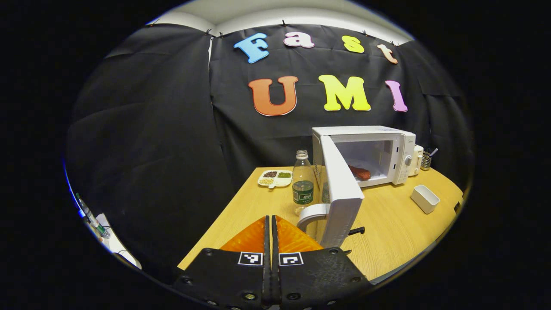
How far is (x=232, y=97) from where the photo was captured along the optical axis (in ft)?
2.440

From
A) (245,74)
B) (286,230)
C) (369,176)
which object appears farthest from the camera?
(245,74)

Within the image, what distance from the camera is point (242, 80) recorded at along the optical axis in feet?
2.373

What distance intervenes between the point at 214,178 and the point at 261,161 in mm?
314

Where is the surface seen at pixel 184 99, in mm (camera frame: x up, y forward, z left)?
(361, 567, 495)

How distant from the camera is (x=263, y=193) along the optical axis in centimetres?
50.1

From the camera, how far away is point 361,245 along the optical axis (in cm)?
20.1

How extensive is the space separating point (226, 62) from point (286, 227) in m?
1.046

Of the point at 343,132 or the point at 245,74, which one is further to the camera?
the point at 245,74

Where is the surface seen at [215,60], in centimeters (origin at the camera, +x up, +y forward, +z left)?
(76.3, 65.6, 40.7)

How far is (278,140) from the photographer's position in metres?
0.809

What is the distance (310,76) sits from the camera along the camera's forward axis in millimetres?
699

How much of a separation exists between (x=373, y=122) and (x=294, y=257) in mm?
971

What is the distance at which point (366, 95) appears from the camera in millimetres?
678

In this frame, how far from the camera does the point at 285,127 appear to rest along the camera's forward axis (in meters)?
0.790

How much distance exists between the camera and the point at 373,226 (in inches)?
9.68

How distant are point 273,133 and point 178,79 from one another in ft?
2.279

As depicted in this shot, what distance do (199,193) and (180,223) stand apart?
0.835 feet

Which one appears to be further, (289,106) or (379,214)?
(289,106)

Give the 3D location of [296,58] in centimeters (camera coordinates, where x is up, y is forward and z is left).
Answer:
(73.1, 66.8, -14.2)

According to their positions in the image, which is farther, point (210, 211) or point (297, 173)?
point (210, 211)

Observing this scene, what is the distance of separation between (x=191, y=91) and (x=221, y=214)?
73.6 centimetres

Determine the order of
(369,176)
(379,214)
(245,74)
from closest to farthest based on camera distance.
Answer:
(379,214), (369,176), (245,74)
